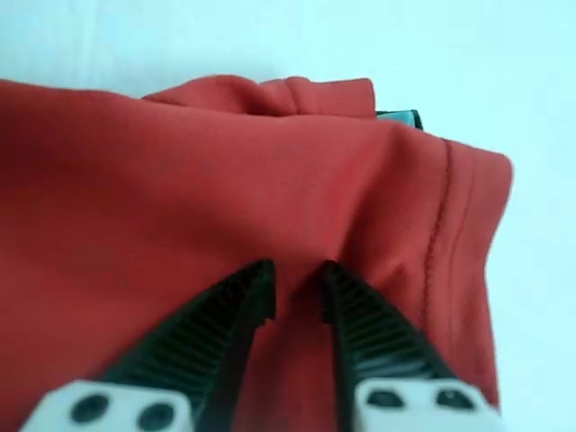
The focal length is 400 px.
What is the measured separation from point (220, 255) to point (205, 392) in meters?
0.053

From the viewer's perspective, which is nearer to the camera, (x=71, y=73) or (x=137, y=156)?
(x=137, y=156)

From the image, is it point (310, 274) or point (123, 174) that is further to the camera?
point (310, 274)

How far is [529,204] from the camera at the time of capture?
187 millimetres

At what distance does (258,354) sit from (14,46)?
0.444ft

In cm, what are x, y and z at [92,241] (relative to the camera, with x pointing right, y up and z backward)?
(-5.9, -0.7, -11.8)

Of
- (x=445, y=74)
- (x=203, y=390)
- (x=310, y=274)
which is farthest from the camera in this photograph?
(x=445, y=74)

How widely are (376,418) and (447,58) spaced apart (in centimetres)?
16.1

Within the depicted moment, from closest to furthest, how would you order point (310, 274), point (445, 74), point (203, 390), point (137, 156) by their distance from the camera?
point (203, 390) → point (137, 156) → point (310, 274) → point (445, 74)

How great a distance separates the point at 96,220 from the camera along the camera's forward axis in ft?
0.384

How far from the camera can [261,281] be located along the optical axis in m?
0.119

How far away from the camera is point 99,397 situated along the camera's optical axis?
75 millimetres

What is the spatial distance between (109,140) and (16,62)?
0.213ft

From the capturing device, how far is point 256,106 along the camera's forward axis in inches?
5.22

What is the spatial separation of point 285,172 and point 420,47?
0.097m

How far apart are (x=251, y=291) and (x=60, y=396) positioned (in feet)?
0.169

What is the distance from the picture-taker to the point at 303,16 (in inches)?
6.53

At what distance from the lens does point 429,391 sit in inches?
3.06

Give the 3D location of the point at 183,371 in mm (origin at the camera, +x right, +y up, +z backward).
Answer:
(-24, -33, -86)

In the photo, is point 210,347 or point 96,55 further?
point 96,55

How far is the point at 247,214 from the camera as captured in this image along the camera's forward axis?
124 millimetres

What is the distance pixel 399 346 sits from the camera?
92 mm

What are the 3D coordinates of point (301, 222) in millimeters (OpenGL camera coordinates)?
(2, -2, -131)
